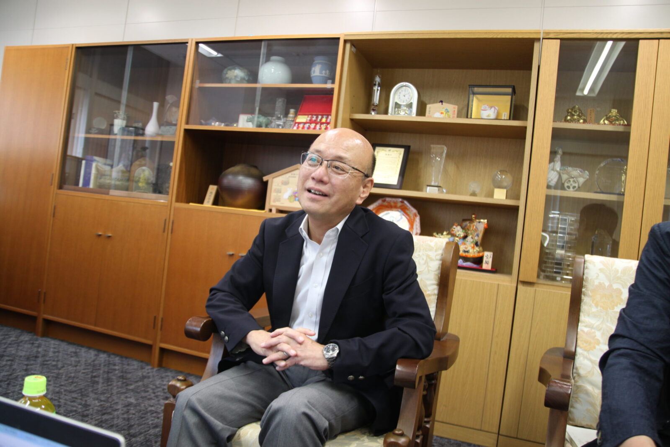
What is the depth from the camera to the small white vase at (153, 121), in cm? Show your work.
Edge pixels: (153, 102), (153, 136)
Physical size across the line of sight ~ 22.6 cm
Size in the image = 136 - 102 = 34 px
Focal length ~ 480 px
Distance from the camera = focal length * physical size / size in the image = 480 * 22.6 / 34 = 319.1 cm
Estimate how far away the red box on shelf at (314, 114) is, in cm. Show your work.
Edge pixels: (295, 118), (331, 117)
Physical size across the line of sight ~ 21.1 cm
Size in the image = sqrt((331 - 295)**2 + (118 - 117)**2) = 36 px
Distance from the camera = focal length * physical size / size in the image = 480 * 21.1 / 36 = 281.3 cm
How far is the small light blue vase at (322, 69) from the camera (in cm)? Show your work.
Edge pixels: (321, 55), (321, 84)
Physical size across the line of sight ~ 16.3 cm
Size in the image = 84 - 55 = 29 px
Distance from the camera = focal length * physical size / size in the image = 480 * 16.3 / 29 = 269.8 cm
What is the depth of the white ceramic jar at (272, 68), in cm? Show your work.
Edge pixels: (258, 72), (291, 72)
Physical size across the line of sight ~ 20.0 cm
Size in the image = 291 - 258 = 33 px
Distance from the camera = focal length * physical size / size in the image = 480 * 20.0 / 33 = 290.9 cm
